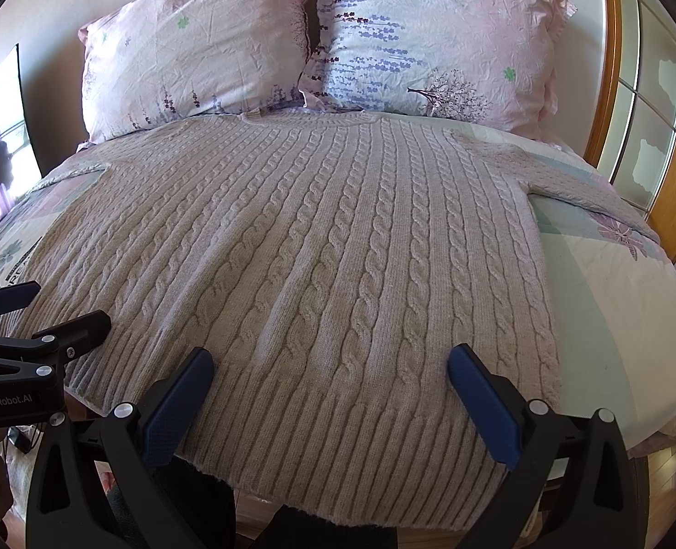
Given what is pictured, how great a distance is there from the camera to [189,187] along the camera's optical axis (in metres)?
0.211

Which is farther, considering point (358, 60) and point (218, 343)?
point (358, 60)

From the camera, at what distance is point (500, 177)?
0.773 ft

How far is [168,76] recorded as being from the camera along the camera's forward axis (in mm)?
327

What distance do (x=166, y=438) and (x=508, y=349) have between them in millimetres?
140

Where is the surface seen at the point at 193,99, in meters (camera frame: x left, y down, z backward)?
(0.249, -0.304, -0.373)

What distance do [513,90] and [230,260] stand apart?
0.472 metres

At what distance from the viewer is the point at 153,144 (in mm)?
316

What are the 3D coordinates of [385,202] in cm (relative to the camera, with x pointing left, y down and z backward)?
(-3.4, -5.1, -19.5)

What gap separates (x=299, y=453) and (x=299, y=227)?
127 mm

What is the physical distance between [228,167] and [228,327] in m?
0.184

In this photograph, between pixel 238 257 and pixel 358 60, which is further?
pixel 358 60

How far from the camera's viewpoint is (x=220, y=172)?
236mm

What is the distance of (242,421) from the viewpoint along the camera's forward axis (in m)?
0.091

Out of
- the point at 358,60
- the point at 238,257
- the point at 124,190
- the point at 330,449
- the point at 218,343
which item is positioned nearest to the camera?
the point at 330,449

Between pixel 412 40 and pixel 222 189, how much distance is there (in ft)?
1.189

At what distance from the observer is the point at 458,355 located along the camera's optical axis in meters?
0.101

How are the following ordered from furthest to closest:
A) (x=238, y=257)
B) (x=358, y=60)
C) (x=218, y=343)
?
1. (x=358, y=60)
2. (x=238, y=257)
3. (x=218, y=343)

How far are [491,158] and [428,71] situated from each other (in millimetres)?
185

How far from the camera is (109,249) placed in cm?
15.0

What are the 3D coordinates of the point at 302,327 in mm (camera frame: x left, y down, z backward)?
(15, 23, -121)

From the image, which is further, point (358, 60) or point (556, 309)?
point (358, 60)

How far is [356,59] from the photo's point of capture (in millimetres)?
353
